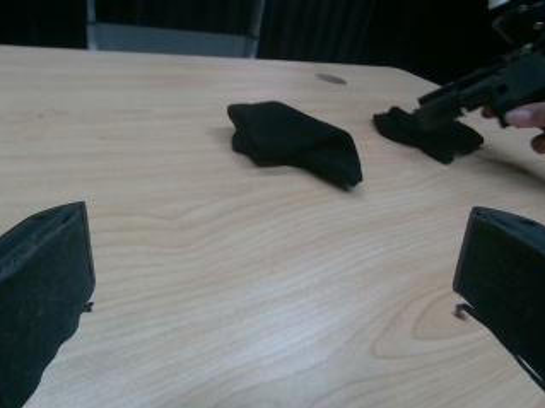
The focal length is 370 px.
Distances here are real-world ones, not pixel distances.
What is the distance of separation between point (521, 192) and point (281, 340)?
319 millimetres

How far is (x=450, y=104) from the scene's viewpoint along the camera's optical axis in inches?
14.31

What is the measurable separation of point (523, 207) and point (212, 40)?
1649mm

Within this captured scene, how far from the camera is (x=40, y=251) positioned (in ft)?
0.21

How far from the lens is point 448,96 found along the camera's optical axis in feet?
1.19

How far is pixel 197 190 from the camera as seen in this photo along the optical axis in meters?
0.25

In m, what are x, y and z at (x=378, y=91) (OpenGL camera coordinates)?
(0.162, 0.175, -0.592)

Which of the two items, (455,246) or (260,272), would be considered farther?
(455,246)

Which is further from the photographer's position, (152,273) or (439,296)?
(439,296)

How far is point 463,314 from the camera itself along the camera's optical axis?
0.21m

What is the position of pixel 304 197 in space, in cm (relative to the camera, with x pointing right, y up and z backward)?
(2.3, 0.5, -27.3)

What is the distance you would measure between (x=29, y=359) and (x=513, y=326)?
0.09 meters

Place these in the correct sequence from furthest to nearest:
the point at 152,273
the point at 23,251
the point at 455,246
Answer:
the point at 455,246
the point at 152,273
the point at 23,251

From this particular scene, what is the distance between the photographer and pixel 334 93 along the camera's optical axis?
52.5 cm

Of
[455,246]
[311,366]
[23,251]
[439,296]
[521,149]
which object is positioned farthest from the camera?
[521,149]

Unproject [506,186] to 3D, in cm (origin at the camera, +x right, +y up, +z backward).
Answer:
(22.2, 1.6, -37.4)

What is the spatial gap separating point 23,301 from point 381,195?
10.79 inches

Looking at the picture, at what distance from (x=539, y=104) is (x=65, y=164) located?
39.2cm

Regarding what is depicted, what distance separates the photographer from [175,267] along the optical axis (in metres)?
0.18

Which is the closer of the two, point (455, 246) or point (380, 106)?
point (455, 246)

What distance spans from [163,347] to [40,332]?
90mm

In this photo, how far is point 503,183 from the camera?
37.8 cm

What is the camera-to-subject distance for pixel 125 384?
0.13 m
